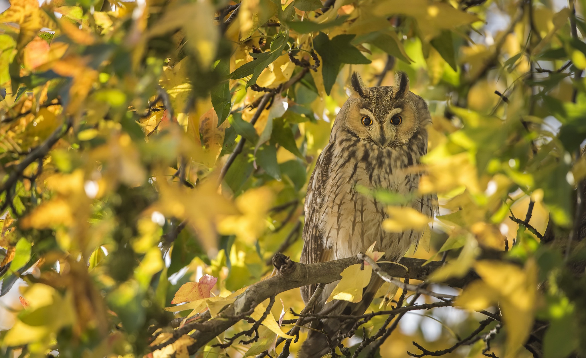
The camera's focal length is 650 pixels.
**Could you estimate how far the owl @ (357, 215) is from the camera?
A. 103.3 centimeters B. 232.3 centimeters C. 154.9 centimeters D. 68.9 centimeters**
D

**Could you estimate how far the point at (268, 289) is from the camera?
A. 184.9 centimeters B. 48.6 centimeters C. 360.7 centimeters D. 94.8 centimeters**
B

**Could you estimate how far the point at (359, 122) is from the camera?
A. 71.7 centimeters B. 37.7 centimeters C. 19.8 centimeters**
A

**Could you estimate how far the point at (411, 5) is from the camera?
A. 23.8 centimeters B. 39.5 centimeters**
B

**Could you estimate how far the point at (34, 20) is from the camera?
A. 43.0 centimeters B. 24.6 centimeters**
A

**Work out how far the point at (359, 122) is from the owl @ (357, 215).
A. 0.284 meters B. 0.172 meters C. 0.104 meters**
C

